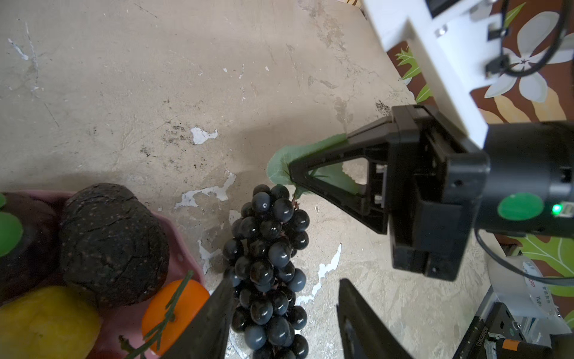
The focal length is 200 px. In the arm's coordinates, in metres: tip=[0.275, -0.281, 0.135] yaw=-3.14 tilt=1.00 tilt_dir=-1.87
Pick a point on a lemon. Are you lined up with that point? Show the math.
Lemon: at (50, 324)
Spot straight below the gripper: (240, 288)
Gap right in the image ≈ -0.104 m
Gap up in the image ≈ -0.015 m
Image right, in the arm's axes = (cos(yaw), sin(yaw)) = (cos(-3.14), sin(-3.14)) = (-1.000, -0.002)
Image up, in the arm's axes = (-sin(yaw), cos(yaw)) = (0.002, -1.000)
Move = gap right × image right + gap up × image up = -0.104 × (-1.000, -0.002) + (-0.015) × (0.002, -1.000) = (0.104, 0.015) m
Goal = tip + move = (0.275, -0.281) + (0.104, 0.015) = (0.379, -0.266) m
Length of the move = √(0.104² + 0.015²) = 0.105 m
Lined up (within 0.02 m)? 0.105 ≥ 0.02, so no
